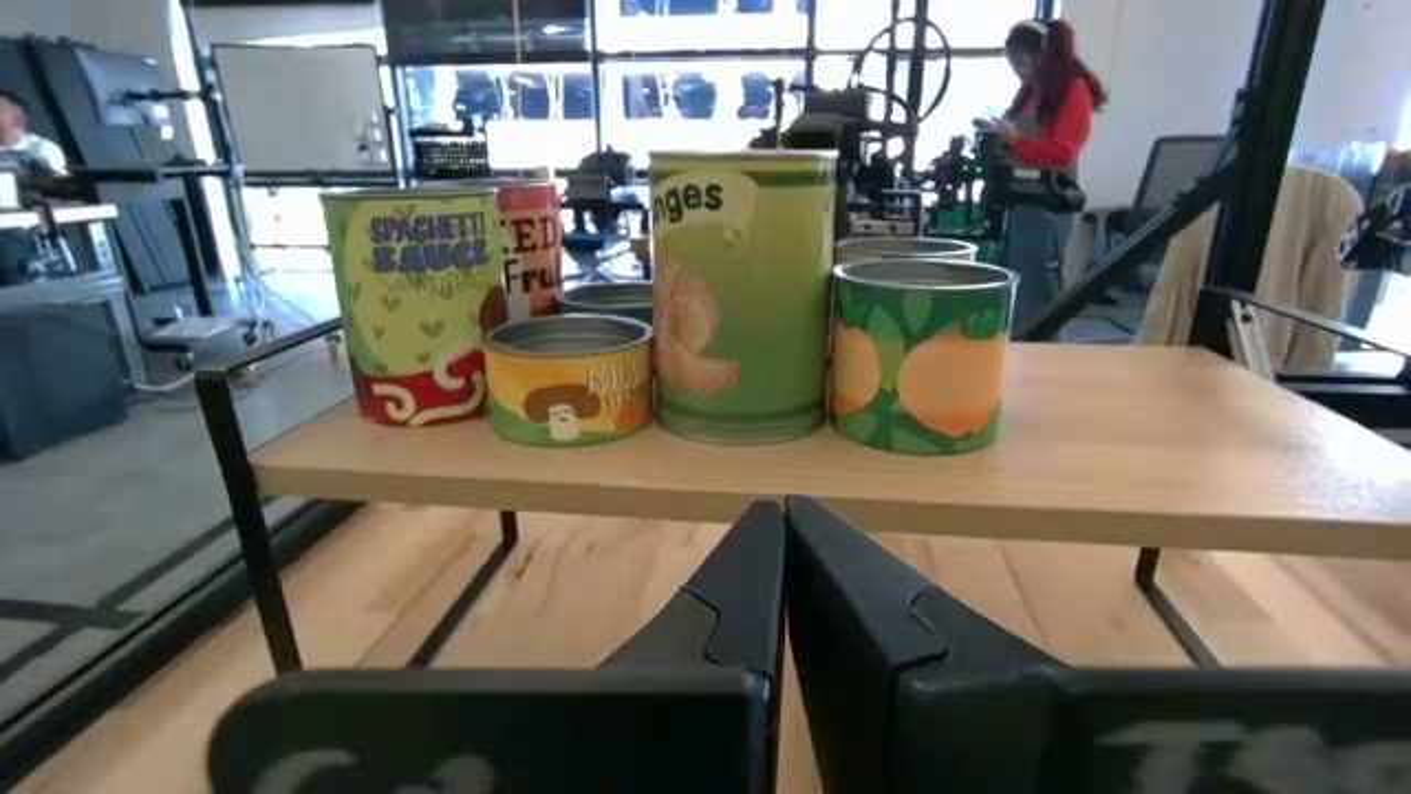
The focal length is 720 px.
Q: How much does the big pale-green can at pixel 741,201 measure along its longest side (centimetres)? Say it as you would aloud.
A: Ten centimetres.
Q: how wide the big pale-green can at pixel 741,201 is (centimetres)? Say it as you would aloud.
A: Six centimetres.
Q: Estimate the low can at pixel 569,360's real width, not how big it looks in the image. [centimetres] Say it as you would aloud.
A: Six centimetres.
